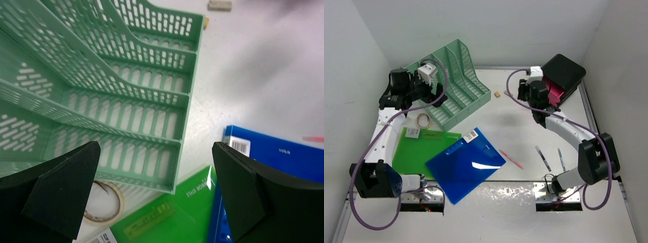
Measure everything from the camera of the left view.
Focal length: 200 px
lens-to-tape roll located at (103, 203) distance ... 0.374 meters
